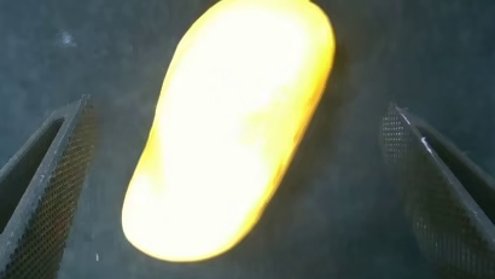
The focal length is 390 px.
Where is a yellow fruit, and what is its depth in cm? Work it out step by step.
Pixel: (228, 125)
Edge pixels: (158, 96), (294, 153)
Span in pixels = √((294 − 158)² + (153 − 96)²) = 147 px
Actual span ≈ 5.4 cm
Depth = focal length × actual span / span in pixels = 390 × 5.4 / 147 = 14.3 cm
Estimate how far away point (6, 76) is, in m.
0.182
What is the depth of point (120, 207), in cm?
19.3
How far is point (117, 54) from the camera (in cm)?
17.4
